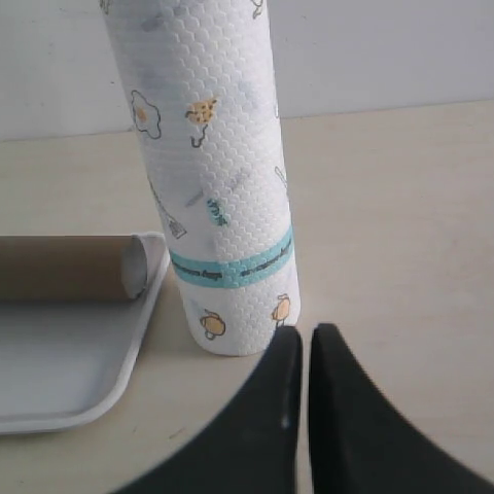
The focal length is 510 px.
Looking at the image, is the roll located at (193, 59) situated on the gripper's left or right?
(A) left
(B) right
(A) left
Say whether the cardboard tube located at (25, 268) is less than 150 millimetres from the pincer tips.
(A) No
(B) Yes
(A) No
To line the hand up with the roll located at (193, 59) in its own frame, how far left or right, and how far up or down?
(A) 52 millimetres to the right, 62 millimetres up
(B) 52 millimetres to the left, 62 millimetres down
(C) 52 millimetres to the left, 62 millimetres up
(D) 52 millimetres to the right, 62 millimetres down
(C) 52 millimetres to the left, 62 millimetres up
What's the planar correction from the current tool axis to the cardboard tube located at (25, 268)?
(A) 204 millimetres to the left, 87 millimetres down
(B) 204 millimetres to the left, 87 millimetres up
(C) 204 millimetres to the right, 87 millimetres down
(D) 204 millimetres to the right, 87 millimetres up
(A) 204 millimetres to the left, 87 millimetres down
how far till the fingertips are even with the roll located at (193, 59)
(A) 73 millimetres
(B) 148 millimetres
(B) 148 millimetres
